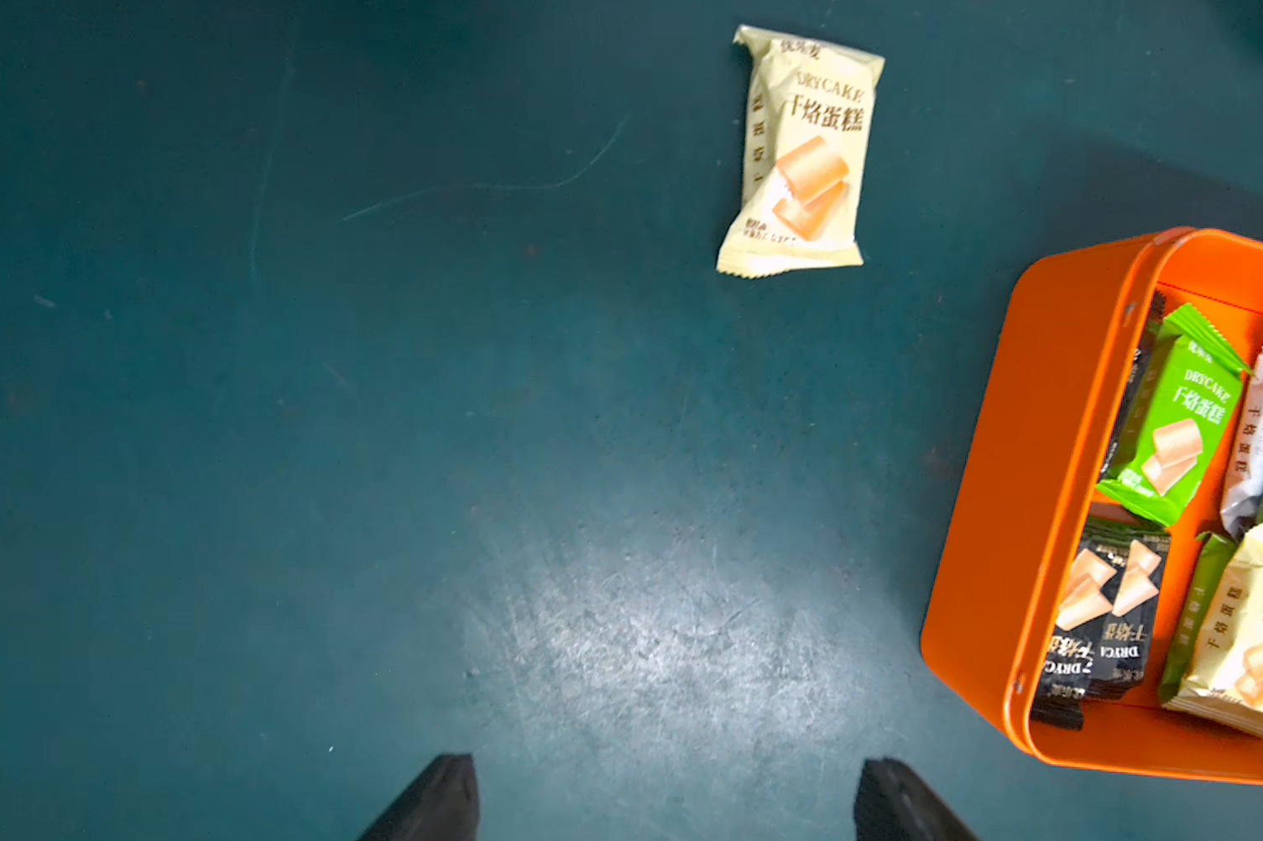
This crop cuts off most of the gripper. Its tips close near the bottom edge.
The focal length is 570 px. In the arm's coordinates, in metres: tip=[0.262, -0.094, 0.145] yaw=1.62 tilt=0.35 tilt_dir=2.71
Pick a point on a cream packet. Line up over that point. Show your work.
Cream packet: pixel (809, 100)
Spot straight below the gripper: (615, 554)
Error right in the image ≈ 0.068 m
Error up in the image ≈ 0.154 m
Image right, in the arm's axes = (cos(yaw), sin(yaw)) = (cos(1.62), sin(1.62)) = (-0.049, 0.999)
Image up, in the arm's axes = (-sin(yaw), cos(yaw)) = (-0.999, -0.049)
Move = error right × image right + error up × image up = 0.068 × (-0.049, 0.999) + 0.154 × (-0.999, -0.049) = (-0.157, 0.060) m
Goal = tip + move = (0.262, -0.094) + (-0.157, 0.060) = (0.105, -0.034) m
Length of the move = √((-0.157)² + 0.060²) = 0.168 m
Lined up to begin with (within 0.02 m)? 0.168 ≥ 0.02, so no
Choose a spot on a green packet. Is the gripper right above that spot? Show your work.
Green packet: pixel (1190, 393)
Spot straight below the gripper: (615, 554)
Error right in the image ≈ 0.242 m
Error up in the image ≈ 0.059 m
Image right, in the arm's axes = (cos(yaw), sin(yaw)) = (cos(1.62), sin(1.62)) = (-0.049, 0.999)
Image up, in the arm's axes = (-sin(yaw), cos(yaw)) = (-0.999, -0.049)
Move = error right × image right + error up × image up = 0.242 × (-0.049, 0.999) + 0.059 × (-0.999, -0.049) = (-0.071, 0.239) m
Goal = tip + move = (0.262, -0.094) + (-0.071, 0.239) = (0.191, 0.145) m
Length of the move = √((-0.071)² + 0.239²) = 0.249 m
Lined up (within 0.02 m)? 0.249 ≥ 0.02, so no
